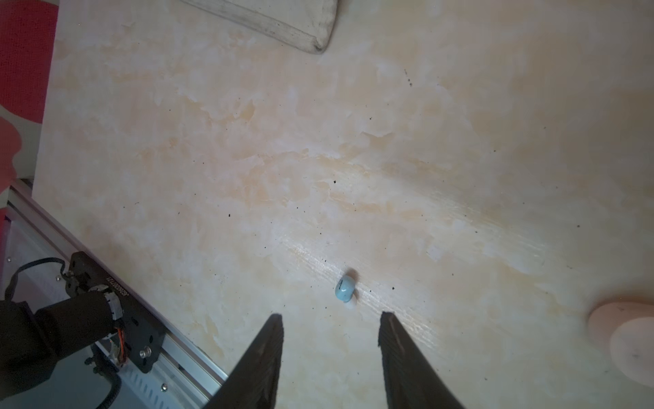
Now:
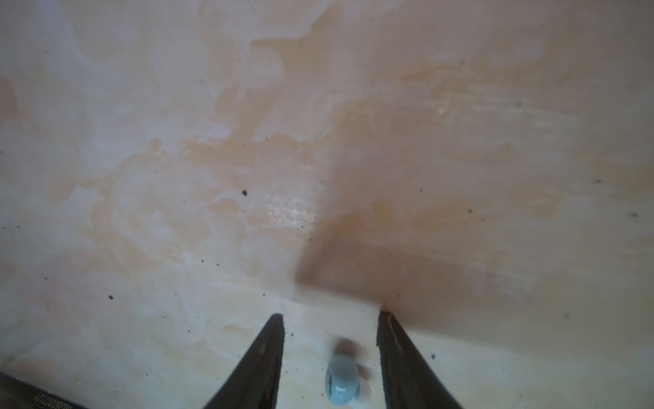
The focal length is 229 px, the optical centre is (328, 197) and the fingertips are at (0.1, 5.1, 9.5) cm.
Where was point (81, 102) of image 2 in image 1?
[282, 125]
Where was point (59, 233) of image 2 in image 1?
[225, 172]
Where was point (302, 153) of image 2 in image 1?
[365, 173]
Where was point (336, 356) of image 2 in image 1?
[345, 275]
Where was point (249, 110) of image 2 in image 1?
[351, 152]
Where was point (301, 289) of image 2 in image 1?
[341, 235]
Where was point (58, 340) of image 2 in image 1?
[167, 235]
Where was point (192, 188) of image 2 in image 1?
[312, 173]
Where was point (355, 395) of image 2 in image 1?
[350, 297]
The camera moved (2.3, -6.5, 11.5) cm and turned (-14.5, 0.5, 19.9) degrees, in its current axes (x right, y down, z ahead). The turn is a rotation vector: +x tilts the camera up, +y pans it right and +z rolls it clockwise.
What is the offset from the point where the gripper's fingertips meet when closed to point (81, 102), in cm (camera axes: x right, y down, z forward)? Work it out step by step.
In image 1: (282, 125)
Lens distortion: small
With the camera's turn undone = (282, 125) rotated by (14.5, -0.5, -19.9) degrees = (240, 79)
Parallax in x = 240 - 81 = 159 px
Pixels from centre = 240 - 328 = -88 px
Depth = (focal length × move right - pixels from centre × move ahead) / parallax = (229 × 2.3 - (-88) × 11.5) / 159 = (526.7 - (-1012)) / 159 = 1538.7 / 159 = 9.7 cm
Right of the camera ≈ -10.5 cm
Down from the camera ≈ -3.7 cm
Offset = (right, down, depth) - fingertips = (-10.5, -3.7, 9.7) - (0.1, 5.1, 9.5) = (-10.6, -8.8, 0.2) cm
Between the fingers? no
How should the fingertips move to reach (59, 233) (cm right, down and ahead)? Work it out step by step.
In image 1: (225, 172)
Lens distortion: small
With the camera's turn undone = (225, 172) rotated by (14.5, -0.5, -19.9) degrees = (206, 151)
Parallax in x = 206 - 59 = 147 px
Pixels from centre = 206 - 328 = -122 px
Depth = (focal length × move right - pixels from centre × move ahead) / parallax = (229 × 2.3 - (-122) × 11.5) / 147 = (526.7 - (-1403)) / 147 = 1929.7 / 147 = 13.1 cm
Right of the camera = (x - centre x) × depth / focal length = (59 - 328) × 13.1 / 229 = -15.4 cm
Down from the camera = (y - centre y) × depth / focal length = (233 - 197) × 13.1 / 229 = 2.1 cm
Offset = (right, down, depth) - fingertips = (-15.4, 2.1, 13.1) - (0.1, 5.1, 9.5) = (-15.5, -3.0, 3.6) cm
Between the fingers? no
